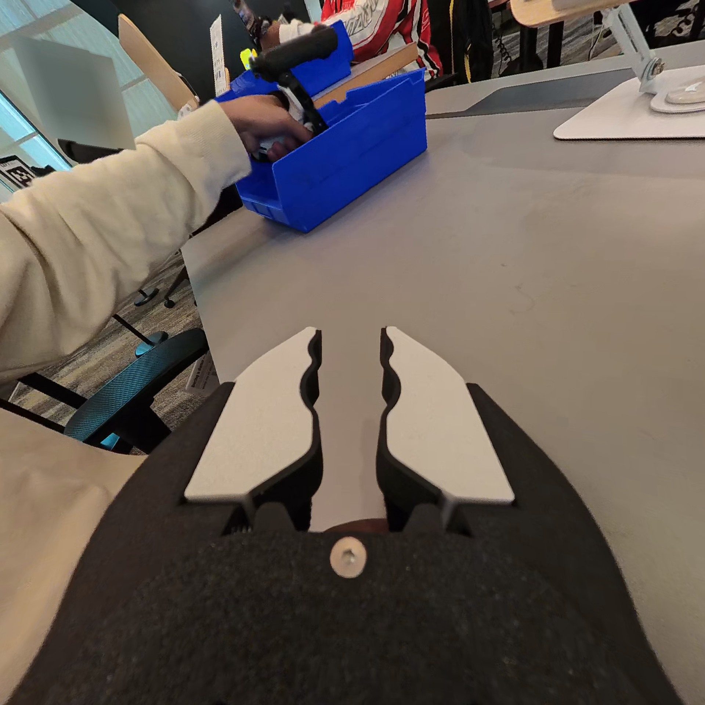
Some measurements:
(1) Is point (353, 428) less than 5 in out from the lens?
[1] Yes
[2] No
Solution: 2
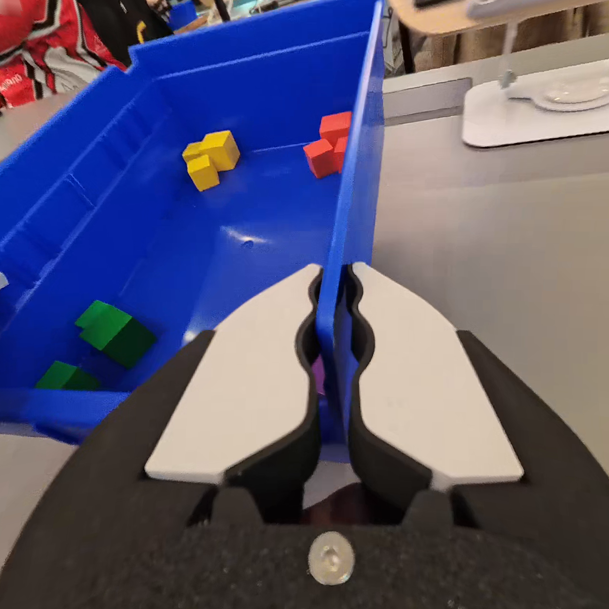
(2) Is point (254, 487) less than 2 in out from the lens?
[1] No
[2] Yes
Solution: 1
